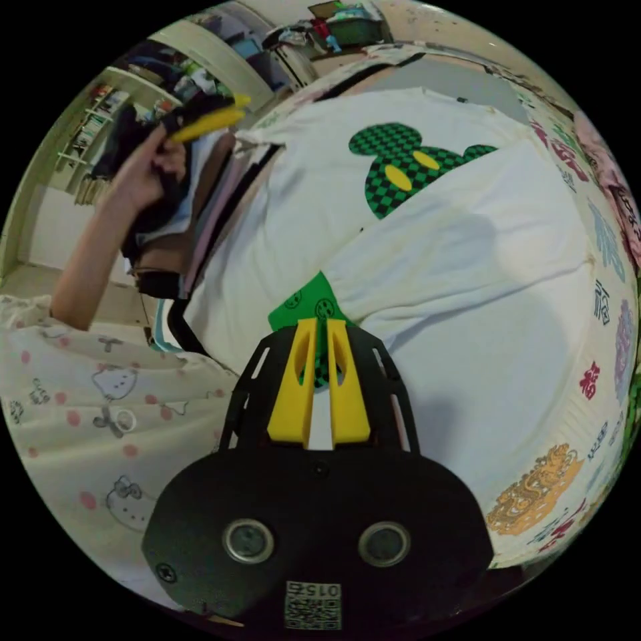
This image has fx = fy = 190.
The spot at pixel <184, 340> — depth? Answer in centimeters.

I'd estimate 53.8 cm.

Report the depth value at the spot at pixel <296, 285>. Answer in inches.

I'd estimate 14.8 in.

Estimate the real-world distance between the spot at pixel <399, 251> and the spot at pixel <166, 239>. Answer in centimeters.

Looks like 61.5 cm.

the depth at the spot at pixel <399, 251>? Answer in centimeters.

Somewhere near 27.8 cm.

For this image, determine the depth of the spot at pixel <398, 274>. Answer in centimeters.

Maybe 28.2 cm.

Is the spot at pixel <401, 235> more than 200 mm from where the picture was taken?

Yep.

